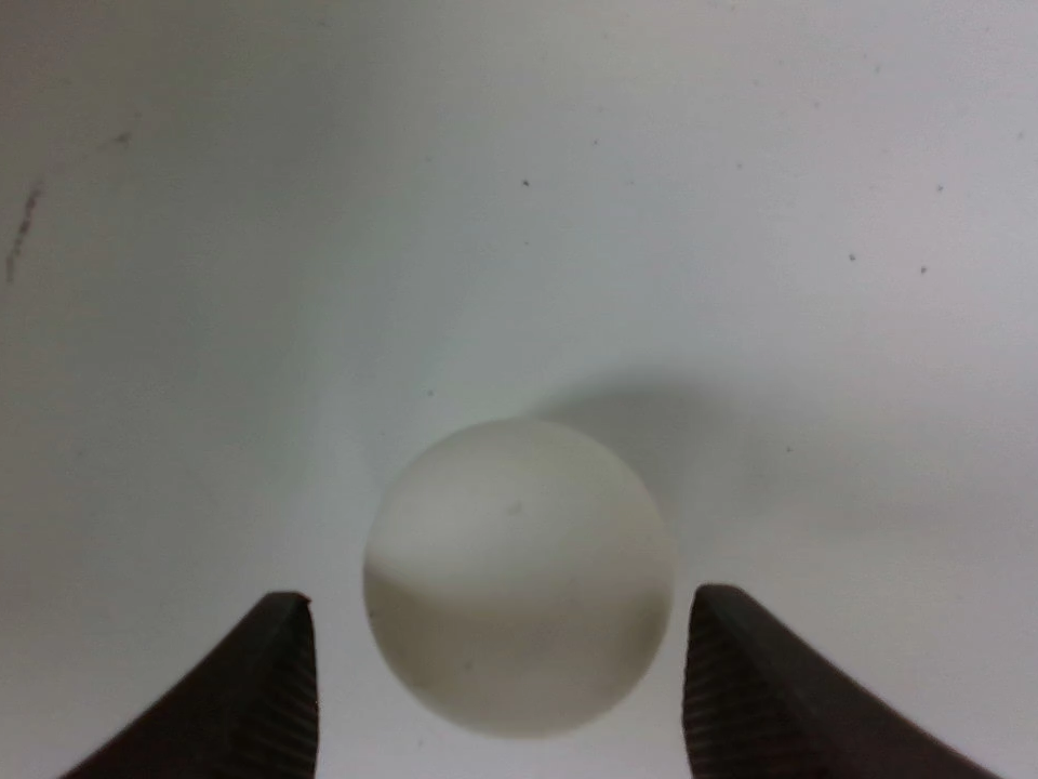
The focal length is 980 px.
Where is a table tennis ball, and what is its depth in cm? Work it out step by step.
Pixel: (519, 555)
Endpoints: (507, 734), (529, 420)
Span in the image = sqrt((529 - 507)**2 + (734 - 420)**2) = 315 px
Real span ~ 3.8 cm
Depth = focal length * real span / span in the image = 980 * 3.8 / 315 = 11.8 cm
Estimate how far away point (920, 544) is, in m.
0.15
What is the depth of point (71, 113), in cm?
14.8
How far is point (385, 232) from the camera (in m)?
0.15
